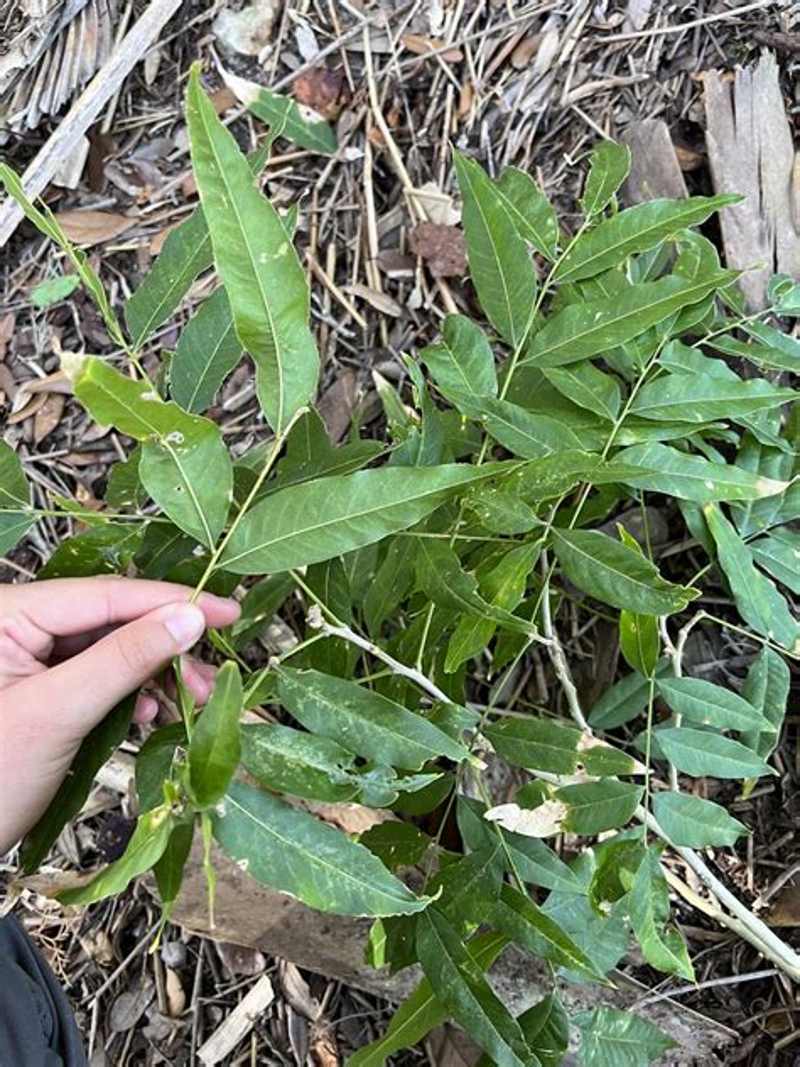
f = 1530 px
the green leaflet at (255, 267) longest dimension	116 mm
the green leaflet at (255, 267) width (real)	25 mm
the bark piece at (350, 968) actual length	278 mm
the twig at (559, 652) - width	5 mm
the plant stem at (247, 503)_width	2 mm
